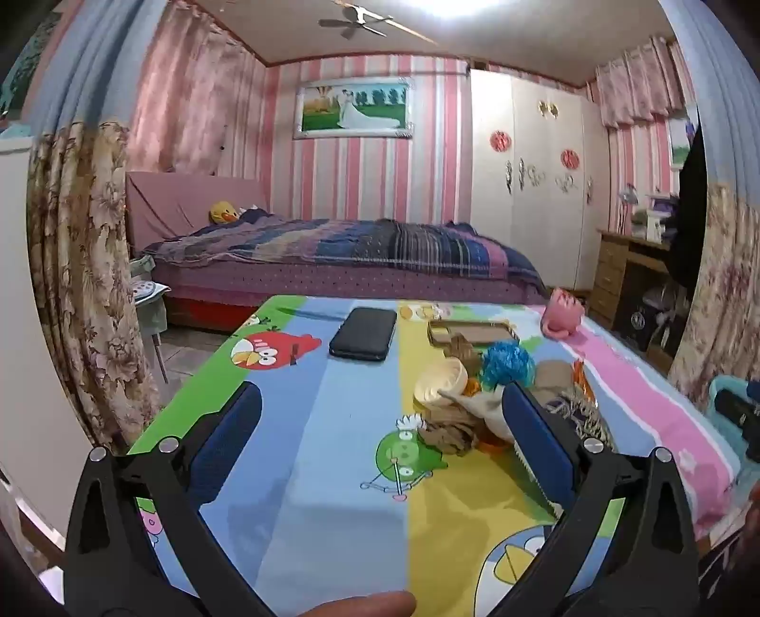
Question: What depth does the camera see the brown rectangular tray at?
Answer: 47.8 cm

